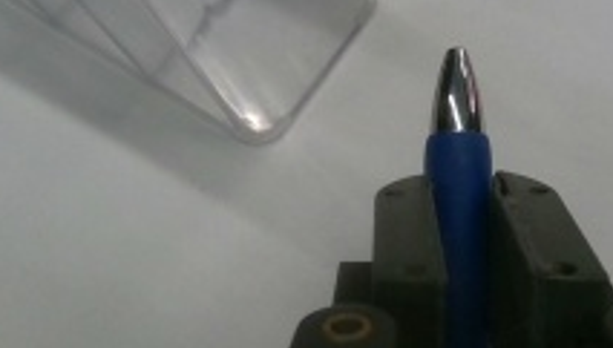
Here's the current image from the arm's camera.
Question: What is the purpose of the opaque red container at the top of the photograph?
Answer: The container is clear, not red.

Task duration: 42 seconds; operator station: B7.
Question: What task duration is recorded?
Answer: The recorded task duration is 42 seconds.

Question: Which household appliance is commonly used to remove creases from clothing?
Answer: An iron

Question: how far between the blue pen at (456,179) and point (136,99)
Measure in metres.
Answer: 0.12

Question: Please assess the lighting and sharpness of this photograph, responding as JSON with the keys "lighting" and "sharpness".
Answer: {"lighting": "dim, with soft shadows", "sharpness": "slightly soft"}

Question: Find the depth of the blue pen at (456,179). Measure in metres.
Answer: 0.10

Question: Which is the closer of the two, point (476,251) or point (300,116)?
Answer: point (476,251)

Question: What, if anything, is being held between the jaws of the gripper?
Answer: A blue pen with a silver tip

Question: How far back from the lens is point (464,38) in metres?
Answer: 0.18

